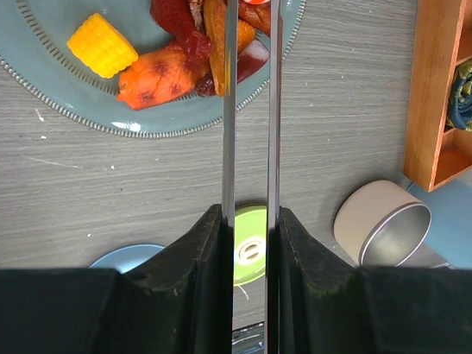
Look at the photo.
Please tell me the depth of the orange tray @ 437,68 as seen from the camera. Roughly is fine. Its depth is about 14 in.
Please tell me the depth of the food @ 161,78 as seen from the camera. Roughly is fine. Its depth is about 9 in.
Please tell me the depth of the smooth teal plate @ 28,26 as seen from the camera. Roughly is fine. Its depth is about 8 in.
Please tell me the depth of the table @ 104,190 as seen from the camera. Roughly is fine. Its depth is about 11 in.
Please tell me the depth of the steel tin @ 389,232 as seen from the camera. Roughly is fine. Its depth is about 19 in.
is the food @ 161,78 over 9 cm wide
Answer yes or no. no
